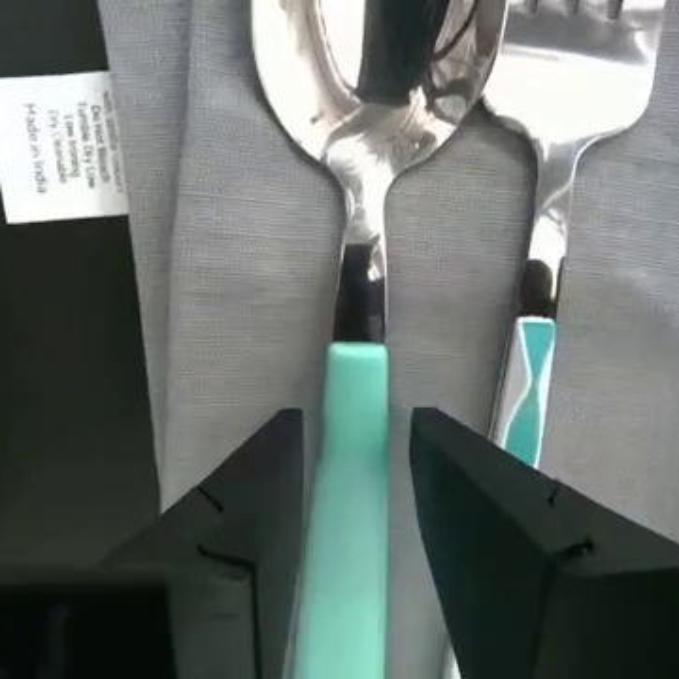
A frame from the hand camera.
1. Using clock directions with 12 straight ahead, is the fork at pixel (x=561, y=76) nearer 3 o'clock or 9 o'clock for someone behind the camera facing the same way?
3 o'clock
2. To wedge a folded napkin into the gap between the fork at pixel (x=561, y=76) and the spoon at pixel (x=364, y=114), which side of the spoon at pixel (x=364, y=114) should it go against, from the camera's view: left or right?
right
